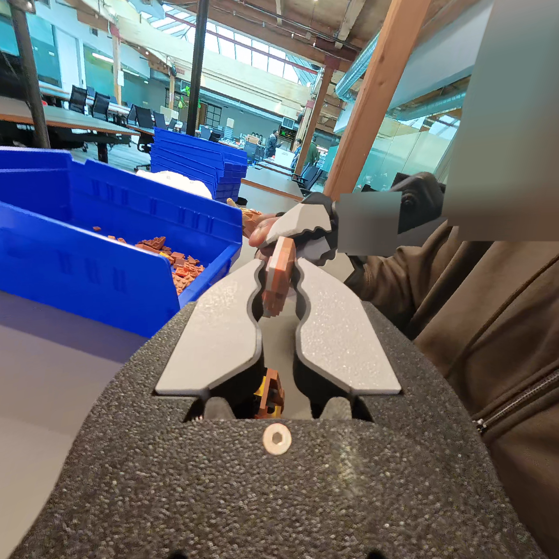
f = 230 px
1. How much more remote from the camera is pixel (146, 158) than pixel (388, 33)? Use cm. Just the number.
317.3
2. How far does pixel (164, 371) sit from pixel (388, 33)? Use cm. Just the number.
200.2
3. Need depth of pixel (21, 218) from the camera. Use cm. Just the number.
17.7
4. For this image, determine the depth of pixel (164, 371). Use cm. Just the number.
6.8
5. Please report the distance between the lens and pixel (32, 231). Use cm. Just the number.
18.2
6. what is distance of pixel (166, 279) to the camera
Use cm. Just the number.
18.6
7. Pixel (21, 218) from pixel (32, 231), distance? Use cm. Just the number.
1.0
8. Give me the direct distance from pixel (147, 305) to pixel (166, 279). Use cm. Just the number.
4.2
